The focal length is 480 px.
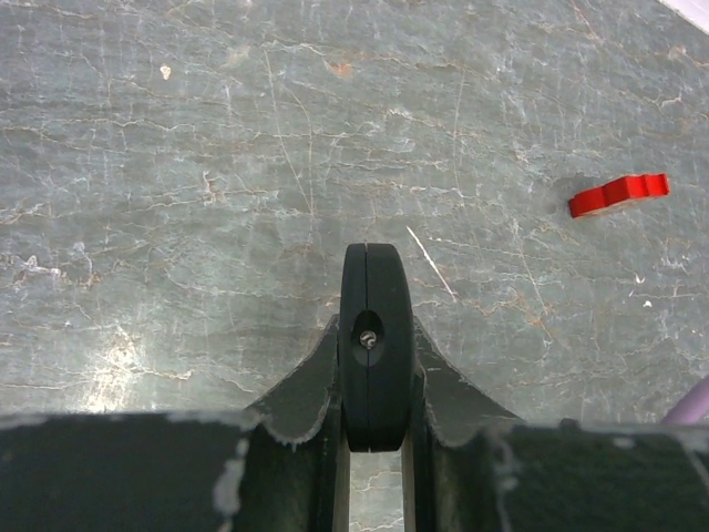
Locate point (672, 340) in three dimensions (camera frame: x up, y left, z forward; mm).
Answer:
(-72, -307, 437)

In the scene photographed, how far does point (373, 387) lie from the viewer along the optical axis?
0.094 m

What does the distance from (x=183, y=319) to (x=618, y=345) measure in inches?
14.36

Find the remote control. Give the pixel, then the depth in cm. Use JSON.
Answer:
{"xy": [374, 333], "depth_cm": 9.9}

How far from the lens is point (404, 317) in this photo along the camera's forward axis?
3.84 inches

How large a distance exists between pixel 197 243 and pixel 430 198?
178 mm

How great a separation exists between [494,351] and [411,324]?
29.9cm

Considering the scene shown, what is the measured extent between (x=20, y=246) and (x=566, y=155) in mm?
427

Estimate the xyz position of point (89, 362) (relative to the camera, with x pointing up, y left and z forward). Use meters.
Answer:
(-0.057, 0.155, 0.289)

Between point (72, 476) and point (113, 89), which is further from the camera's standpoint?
point (113, 89)

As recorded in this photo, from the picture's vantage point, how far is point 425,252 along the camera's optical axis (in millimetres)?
369

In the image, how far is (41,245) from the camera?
291 mm

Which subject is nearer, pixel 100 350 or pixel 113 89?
pixel 100 350

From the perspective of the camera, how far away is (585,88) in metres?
0.454

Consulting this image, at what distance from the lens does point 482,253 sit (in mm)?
385

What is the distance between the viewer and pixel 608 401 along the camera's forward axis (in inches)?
15.79

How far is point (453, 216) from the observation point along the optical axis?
1.253 ft

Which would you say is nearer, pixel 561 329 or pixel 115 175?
pixel 115 175
